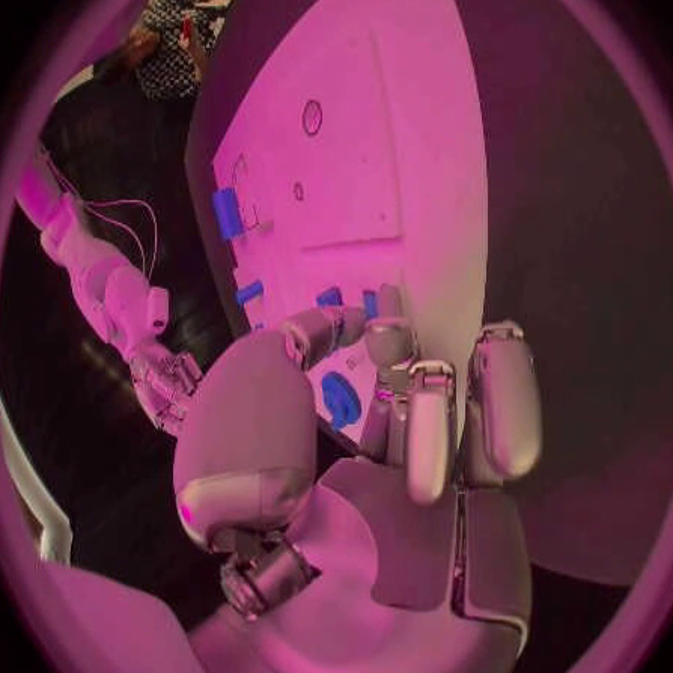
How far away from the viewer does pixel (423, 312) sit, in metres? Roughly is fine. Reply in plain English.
The camera sees pixel (423, 312) at a depth of 0.13 metres.

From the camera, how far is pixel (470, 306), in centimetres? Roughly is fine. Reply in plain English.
The depth of pixel (470, 306) is 10 centimetres.

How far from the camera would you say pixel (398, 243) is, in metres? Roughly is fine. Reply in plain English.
The z-distance from the camera to pixel (398, 243) is 0.12 metres.

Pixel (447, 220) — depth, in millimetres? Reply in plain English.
The range from the camera to pixel (447, 220) is 95 millimetres.

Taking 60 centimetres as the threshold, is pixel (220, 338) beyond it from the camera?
Yes

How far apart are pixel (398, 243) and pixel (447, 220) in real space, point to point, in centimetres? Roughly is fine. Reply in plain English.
A string stretched from pixel (398, 243) to pixel (447, 220) would measure 3 centimetres.

